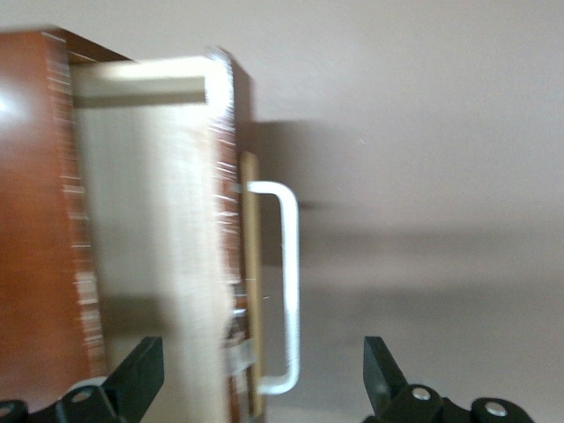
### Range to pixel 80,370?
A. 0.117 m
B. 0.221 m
B

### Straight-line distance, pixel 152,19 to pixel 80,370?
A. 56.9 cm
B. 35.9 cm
B

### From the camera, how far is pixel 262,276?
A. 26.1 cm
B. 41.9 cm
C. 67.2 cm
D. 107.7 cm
B

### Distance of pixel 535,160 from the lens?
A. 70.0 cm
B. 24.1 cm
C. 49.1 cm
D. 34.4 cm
D

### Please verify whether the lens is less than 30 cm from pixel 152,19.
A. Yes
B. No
B

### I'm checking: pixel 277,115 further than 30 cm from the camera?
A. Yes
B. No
A

